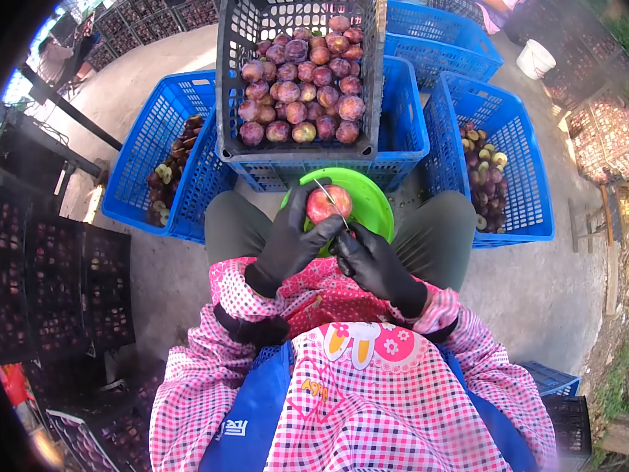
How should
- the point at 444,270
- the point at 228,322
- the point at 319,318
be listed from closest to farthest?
the point at 228,322 < the point at 319,318 < the point at 444,270

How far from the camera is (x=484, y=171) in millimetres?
651

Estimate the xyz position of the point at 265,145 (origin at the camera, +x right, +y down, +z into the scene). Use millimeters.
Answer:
(-126, -222, 558)

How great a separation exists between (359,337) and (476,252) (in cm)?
74.4

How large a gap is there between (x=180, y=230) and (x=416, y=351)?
2.083 ft

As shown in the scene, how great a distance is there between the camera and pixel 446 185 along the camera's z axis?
61.8cm

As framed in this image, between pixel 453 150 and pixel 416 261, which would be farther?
pixel 453 150

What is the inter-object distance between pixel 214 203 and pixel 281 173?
248 millimetres

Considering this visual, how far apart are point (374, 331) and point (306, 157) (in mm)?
375

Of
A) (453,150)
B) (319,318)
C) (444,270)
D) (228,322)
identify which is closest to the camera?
(228,322)

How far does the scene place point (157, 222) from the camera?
2.616 ft

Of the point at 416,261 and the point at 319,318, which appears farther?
the point at 416,261

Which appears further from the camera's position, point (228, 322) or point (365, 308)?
point (365, 308)

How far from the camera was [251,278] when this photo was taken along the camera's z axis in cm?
31.3

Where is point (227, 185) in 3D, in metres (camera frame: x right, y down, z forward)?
(-0.312, -0.179, 0.813)

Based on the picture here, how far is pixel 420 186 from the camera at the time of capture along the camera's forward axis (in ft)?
2.626

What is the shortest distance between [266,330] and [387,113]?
2.678ft

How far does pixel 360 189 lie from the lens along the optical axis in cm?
61.2

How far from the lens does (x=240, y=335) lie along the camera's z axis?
1.032ft

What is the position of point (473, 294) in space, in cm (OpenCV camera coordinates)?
(57.8, 21.7, 73.0)

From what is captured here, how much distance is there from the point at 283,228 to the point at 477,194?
2.385 feet

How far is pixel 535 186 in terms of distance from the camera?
521 mm

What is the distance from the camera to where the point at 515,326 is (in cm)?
68.2
